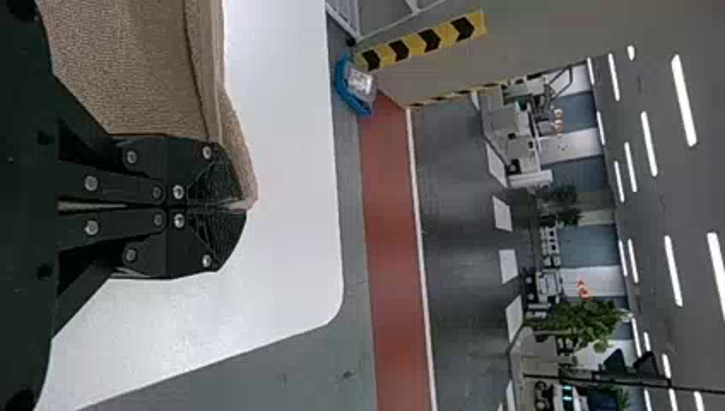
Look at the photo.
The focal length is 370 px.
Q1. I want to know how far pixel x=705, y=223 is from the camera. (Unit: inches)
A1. Roughly 193.6 in.

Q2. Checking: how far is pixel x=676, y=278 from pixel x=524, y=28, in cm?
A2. 665.6 cm or so.

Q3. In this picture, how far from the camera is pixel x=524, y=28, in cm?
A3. About 200.2 cm from the camera.

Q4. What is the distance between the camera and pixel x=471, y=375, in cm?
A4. Depth: 378.5 cm.

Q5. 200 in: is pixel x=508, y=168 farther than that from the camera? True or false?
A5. true

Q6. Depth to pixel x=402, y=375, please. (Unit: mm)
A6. About 2383 mm.

